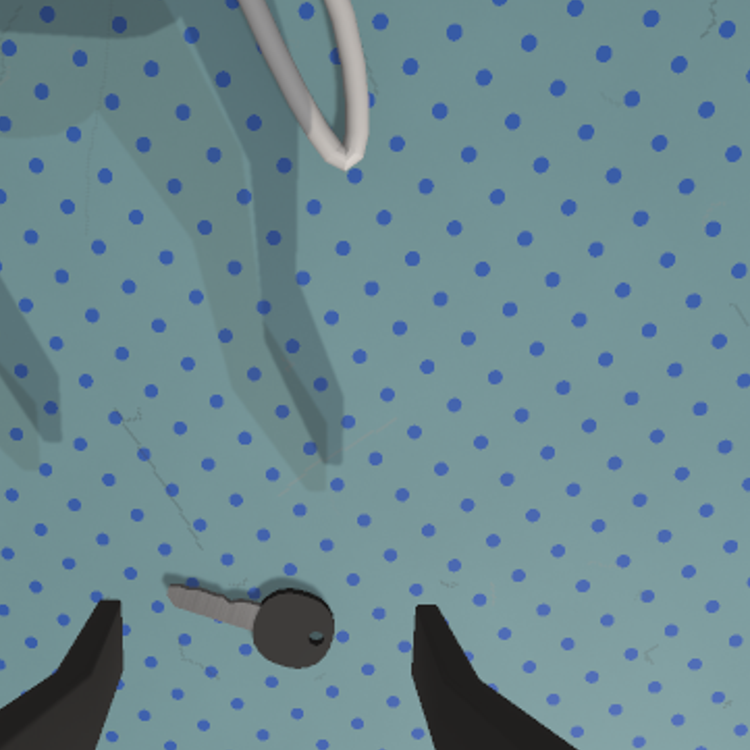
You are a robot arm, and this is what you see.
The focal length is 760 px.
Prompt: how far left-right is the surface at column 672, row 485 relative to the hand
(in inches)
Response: right 3.9 inches

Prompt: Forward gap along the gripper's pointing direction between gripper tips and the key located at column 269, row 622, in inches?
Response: 1.3 inches

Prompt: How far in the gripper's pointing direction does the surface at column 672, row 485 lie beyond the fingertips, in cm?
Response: 3.2 centimetres

